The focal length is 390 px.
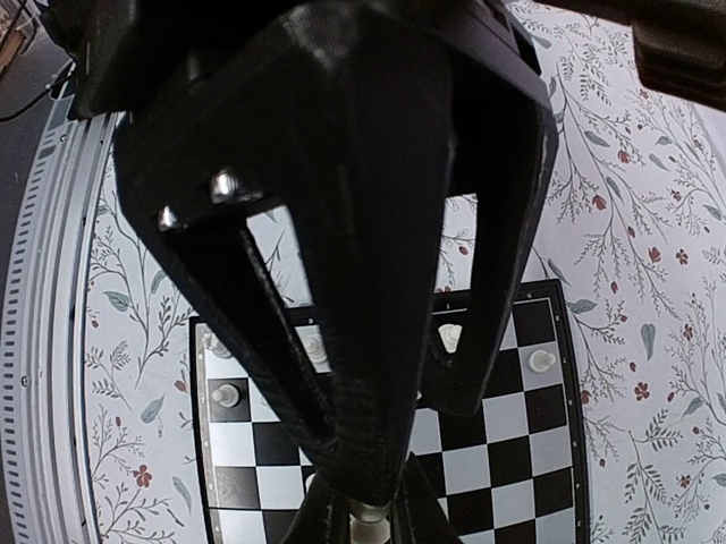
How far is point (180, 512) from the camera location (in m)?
0.235

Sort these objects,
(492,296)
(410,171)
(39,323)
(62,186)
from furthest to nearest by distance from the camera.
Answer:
1. (62,186)
2. (39,323)
3. (492,296)
4. (410,171)

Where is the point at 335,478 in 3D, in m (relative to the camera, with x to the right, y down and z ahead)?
(-0.006, 0.043, 0.071)

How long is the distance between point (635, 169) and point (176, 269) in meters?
0.412

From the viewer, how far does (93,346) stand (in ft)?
0.900

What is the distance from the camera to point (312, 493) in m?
0.071

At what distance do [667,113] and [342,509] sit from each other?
0.521 m

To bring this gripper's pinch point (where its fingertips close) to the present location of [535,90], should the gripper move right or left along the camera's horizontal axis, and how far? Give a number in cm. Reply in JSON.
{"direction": "right", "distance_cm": 3.6}

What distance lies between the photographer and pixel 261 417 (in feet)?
0.799

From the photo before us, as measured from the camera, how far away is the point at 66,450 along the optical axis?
24.5 cm

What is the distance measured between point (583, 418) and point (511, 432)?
0.232ft

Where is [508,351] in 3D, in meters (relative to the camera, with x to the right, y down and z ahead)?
(0.100, 0.058, 0.254)

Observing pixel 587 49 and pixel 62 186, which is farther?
pixel 587 49

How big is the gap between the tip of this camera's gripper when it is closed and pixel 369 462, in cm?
3.7

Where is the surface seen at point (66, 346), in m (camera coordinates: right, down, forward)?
(-0.271, 0.070, 0.274)

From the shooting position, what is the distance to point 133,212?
6.4 cm

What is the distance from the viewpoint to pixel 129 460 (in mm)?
246

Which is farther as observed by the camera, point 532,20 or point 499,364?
point 532,20

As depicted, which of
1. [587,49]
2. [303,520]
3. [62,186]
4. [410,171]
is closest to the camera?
[410,171]

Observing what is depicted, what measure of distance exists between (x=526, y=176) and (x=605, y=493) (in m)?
0.296

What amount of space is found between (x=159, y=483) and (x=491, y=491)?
0.248 meters

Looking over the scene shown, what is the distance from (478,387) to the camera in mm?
94

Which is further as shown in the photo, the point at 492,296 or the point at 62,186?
the point at 62,186

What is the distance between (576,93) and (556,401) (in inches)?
12.52

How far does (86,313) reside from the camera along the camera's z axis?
28.3 cm

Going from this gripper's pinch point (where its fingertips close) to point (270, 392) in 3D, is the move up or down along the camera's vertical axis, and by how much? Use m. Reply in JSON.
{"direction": "up", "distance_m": 0.028}

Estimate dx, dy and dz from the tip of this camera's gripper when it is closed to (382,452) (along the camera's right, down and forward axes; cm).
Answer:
(0.2, -2.2, -3.5)
